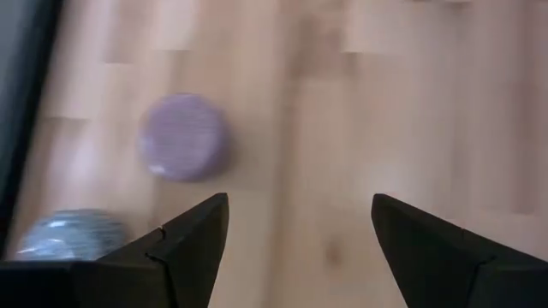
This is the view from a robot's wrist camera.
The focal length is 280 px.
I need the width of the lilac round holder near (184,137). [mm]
My estimate is 58 mm.
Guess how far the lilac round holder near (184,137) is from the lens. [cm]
About 18.2 cm from the camera.
